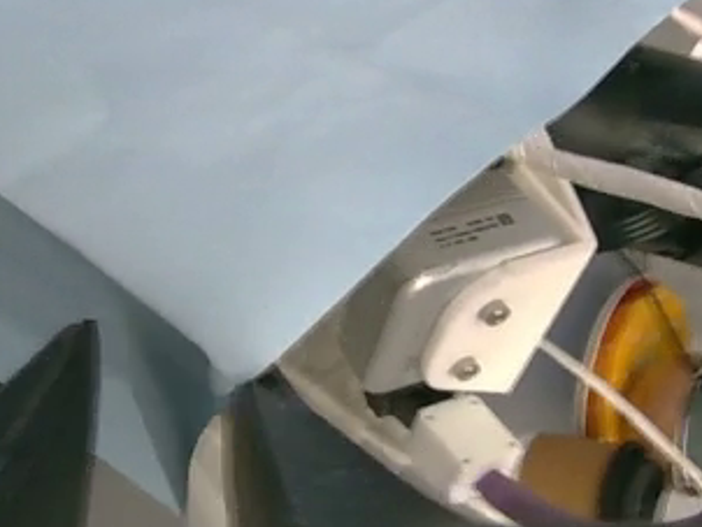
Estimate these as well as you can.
Comparing the spot at pixel column 642, row 147 with the spot at pixel column 312, row 145, the object at greater depth is the spot at pixel column 642, row 147.
The spot at pixel column 466, row 442 lies at roughly 210 millimeters from the camera.
The distance from the camera to the spot at pixel column 605, row 460 is 755 millimeters.
The camera is separated from the spot at pixel column 359, row 142 by 172 millimeters.
In this image, the depth of the spot at pixel column 294, row 219 is roughly 158 millimeters.
